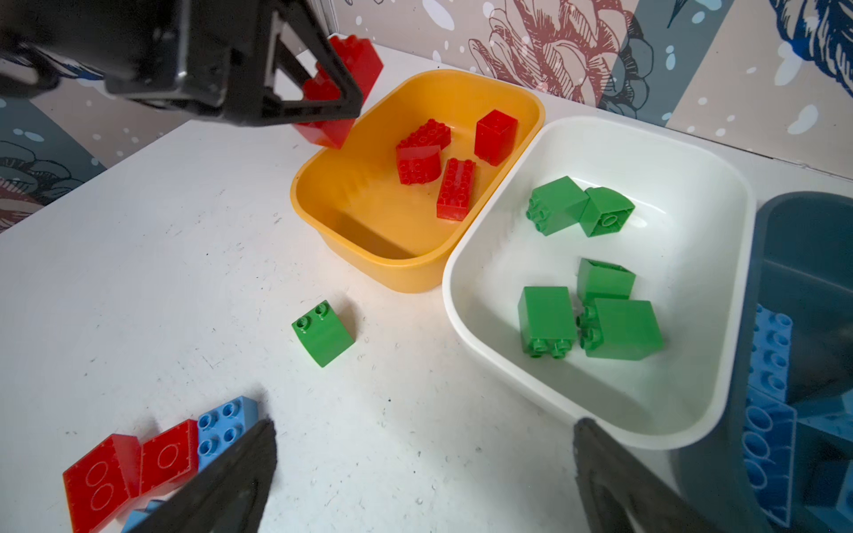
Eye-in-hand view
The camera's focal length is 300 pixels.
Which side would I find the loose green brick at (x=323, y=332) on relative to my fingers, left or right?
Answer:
left
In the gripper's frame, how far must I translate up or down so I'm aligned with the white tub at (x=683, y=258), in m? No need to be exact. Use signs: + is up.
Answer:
-0.03
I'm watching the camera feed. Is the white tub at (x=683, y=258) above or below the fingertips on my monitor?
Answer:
above
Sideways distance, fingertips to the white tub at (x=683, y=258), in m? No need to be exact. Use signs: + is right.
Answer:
+0.23
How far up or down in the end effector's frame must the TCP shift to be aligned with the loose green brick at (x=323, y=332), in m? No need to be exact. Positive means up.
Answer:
-0.06
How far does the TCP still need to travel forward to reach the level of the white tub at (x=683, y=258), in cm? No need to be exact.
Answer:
17
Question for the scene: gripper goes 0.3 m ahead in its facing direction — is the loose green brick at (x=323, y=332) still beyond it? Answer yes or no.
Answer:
no
